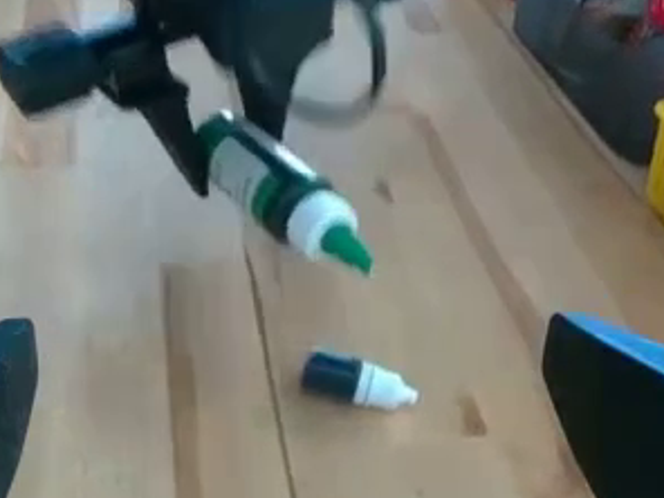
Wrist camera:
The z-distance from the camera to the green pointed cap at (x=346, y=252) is 30.6 centimeters.
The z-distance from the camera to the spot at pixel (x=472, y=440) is 31.3 centimeters.
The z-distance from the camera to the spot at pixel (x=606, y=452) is 10.0 centimeters.
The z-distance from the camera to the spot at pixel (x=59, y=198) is 38.1 centimeters.
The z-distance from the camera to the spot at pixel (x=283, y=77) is 33.3 centimeters.
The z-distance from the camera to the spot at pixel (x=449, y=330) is 35.2 centimeters.
